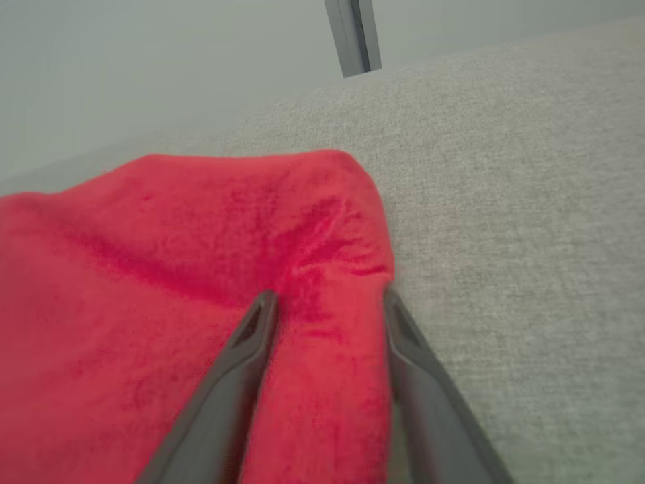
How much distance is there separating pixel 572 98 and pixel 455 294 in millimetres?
109

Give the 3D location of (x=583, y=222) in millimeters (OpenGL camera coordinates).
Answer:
(76, 6, -95)

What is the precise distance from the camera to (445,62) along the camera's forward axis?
20.0cm

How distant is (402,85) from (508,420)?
175 millimetres

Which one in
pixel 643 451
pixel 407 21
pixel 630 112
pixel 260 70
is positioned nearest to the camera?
pixel 643 451

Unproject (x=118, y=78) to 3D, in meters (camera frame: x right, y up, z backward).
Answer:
(-0.373, 0.299, -0.617)

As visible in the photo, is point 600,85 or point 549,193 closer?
point 549,193

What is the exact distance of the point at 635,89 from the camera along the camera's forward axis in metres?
0.132

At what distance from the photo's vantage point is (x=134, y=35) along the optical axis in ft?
1.833

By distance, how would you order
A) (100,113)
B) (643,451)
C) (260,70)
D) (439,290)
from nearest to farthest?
(643,451) → (439,290) → (260,70) → (100,113)

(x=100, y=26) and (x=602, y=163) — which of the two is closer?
(x=602, y=163)

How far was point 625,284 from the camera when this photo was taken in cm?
8.0

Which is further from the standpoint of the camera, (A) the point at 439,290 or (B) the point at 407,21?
(B) the point at 407,21

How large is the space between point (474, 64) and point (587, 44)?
0.180 feet

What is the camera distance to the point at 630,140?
113 millimetres

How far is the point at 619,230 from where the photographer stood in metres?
0.090

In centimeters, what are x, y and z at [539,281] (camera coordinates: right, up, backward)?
(5.9, -1.1, -8.8)

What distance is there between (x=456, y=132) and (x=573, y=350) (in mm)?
101

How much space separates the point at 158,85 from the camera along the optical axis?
2.027ft

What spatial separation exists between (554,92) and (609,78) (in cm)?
2.3

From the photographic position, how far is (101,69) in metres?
0.608

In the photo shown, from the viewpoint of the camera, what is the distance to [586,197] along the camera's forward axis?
101 mm

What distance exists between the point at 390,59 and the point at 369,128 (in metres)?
0.443
